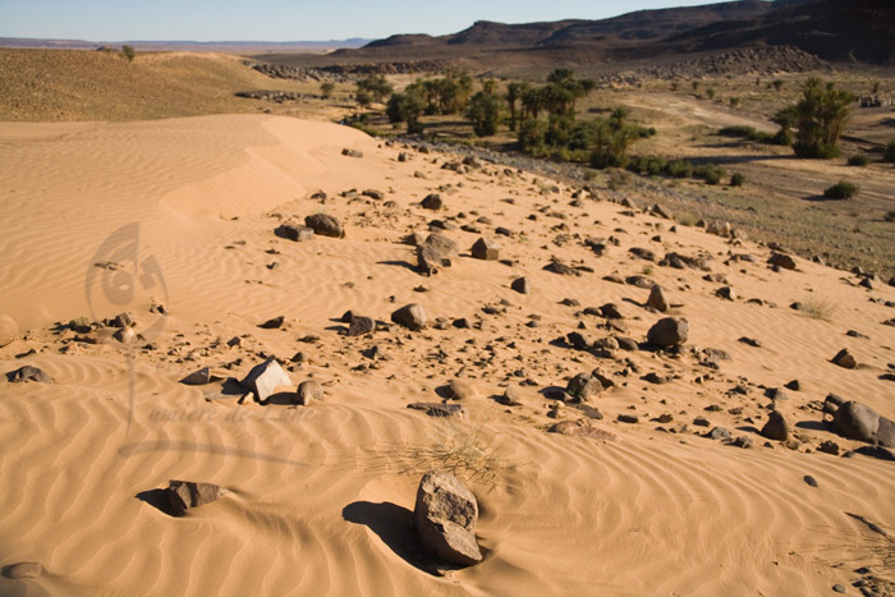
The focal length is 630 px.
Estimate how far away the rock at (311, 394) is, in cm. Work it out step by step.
Edges: (296, 393), (324, 393)
Actual size ≈ 22.0 cm
Apparent size = 324 - 296 = 28 px
Depth = focal length * actual size / apparent size = 630 * 22.0 / 28 = 495.0 cm
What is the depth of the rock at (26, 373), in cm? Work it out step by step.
Edges: (6, 377), (51, 378)
Actual size ≈ 34.1 cm
Apparent size = sqrt((51 - 6)^2 + (378 - 377)^2) = 45 px
Depth = focal length * actual size / apparent size = 630 * 34.1 / 45 = 477.4 cm
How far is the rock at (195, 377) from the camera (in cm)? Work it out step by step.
Edges: (179, 381), (210, 369)
Actual size ≈ 26.8 cm
Apparent size = sqrt((210 - 179)^2 + (381 - 369)^2) = 33 px
Depth = focal length * actual size / apparent size = 630 * 26.8 / 33 = 511.6 cm
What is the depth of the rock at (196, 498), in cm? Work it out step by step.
Edges: (166, 488), (227, 493)
Actual size ≈ 34.1 cm
Apparent size = sqrt((227 - 166)^2 + (493 - 488)^2) = 61 px
Depth = focal length * actual size / apparent size = 630 * 34.1 / 61 = 352.2 cm
